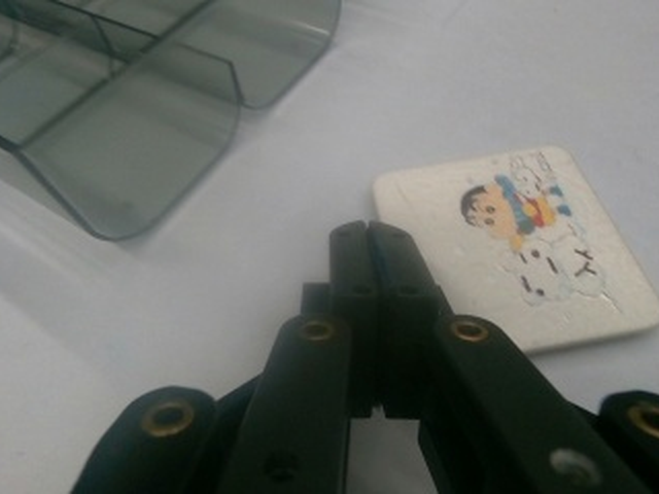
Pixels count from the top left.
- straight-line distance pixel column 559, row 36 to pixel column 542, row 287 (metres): 0.11
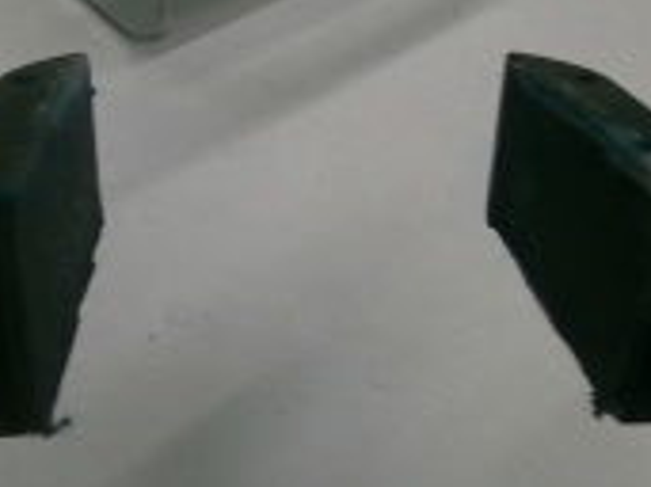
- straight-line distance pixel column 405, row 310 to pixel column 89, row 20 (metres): 0.10
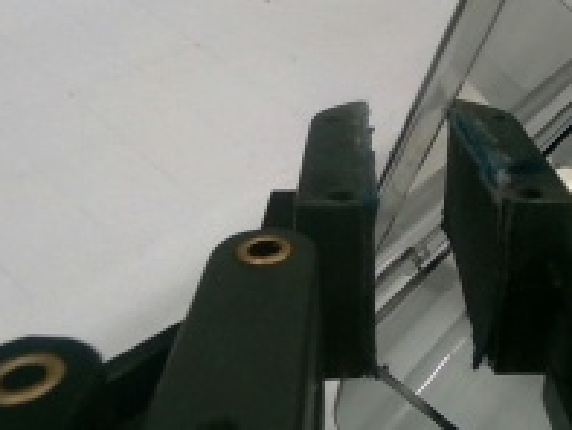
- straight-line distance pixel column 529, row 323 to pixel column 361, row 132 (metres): 0.04
